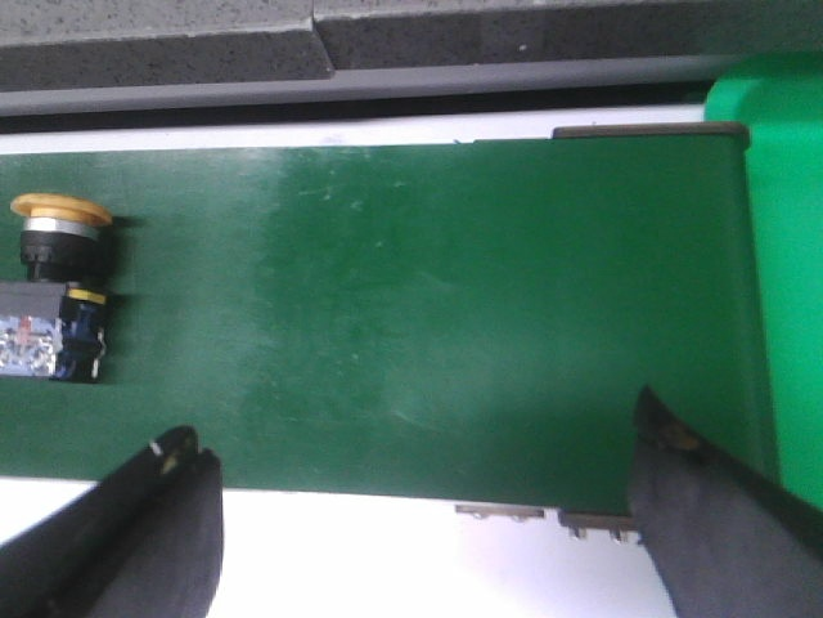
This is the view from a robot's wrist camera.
The gripper must shift which way to line up with the button @ (54, 290), left or right?
Options: left | right
Answer: left
How much more must the gripper move forward for its fingers to be level with the button @ (54, 290)?
Options: 3cm | 14cm | 7cm | 28cm
Answer: 14cm
